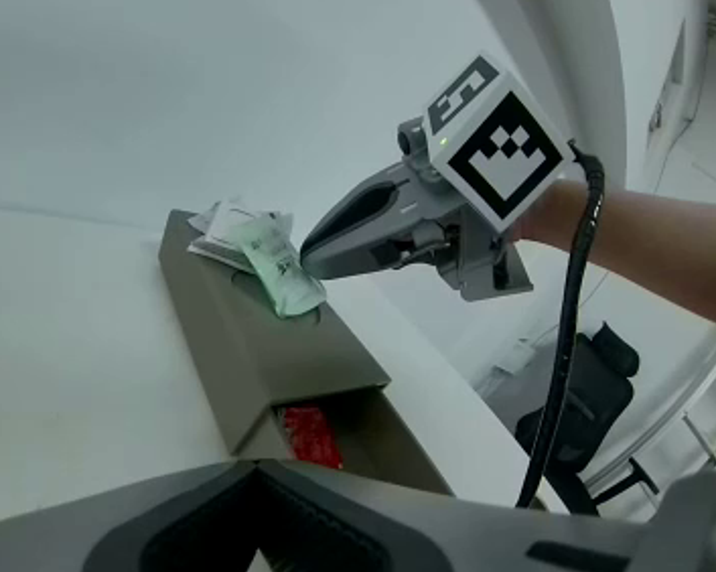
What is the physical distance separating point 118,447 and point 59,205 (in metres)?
0.32

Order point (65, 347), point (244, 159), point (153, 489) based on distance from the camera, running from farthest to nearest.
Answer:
point (244, 159), point (65, 347), point (153, 489)

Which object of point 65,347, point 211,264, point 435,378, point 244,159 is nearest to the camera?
point 65,347

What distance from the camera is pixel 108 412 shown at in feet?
0.44

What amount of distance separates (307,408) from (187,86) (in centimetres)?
36.6

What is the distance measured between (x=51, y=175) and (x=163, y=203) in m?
0.14

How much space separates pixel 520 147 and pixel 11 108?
439 millimetres

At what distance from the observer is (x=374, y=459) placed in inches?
9.01

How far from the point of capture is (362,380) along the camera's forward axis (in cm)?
21.1

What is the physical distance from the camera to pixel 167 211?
0.35 meters

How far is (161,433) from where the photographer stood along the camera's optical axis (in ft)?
0.49

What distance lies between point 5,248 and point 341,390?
331 mm

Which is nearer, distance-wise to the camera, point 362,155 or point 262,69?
point 262,69

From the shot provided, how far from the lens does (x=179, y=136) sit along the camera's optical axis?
31.0cm

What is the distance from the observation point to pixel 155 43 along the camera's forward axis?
236mm

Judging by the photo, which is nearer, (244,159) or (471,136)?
(471,136)

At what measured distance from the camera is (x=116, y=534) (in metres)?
0.04

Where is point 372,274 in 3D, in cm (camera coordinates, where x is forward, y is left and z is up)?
(71.6, -3.3, 2.5)

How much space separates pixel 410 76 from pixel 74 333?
1.878 ft

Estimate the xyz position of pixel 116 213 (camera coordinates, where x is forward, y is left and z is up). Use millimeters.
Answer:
(301, 294, 101)

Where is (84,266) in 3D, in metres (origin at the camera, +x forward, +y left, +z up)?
(0.215, 0.256, 0.025)

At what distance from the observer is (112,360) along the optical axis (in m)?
0.17

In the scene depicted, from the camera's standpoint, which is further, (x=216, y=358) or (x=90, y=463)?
(x=216, y=358)
